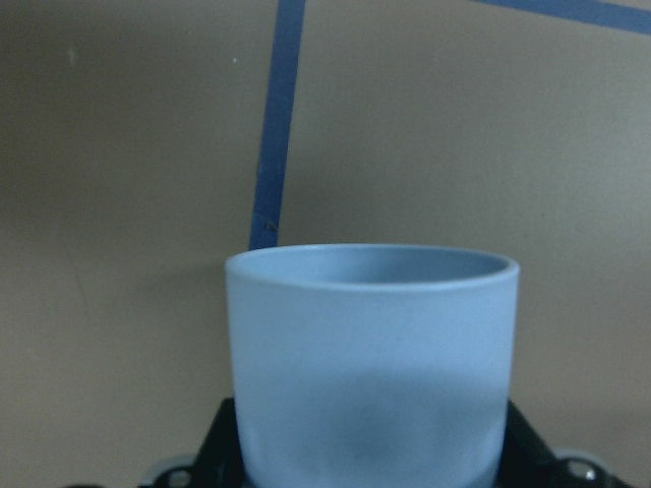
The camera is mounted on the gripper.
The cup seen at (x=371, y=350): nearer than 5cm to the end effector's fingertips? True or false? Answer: False
